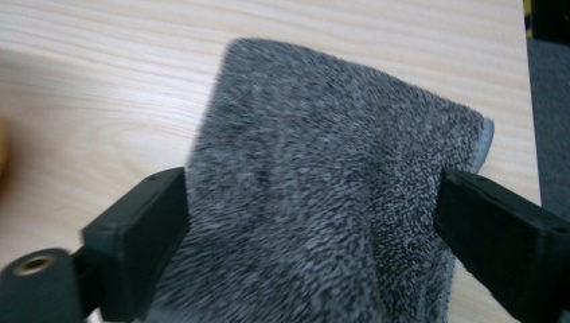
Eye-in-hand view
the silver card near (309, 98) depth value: Not in view.
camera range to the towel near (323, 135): 122 millimetres.
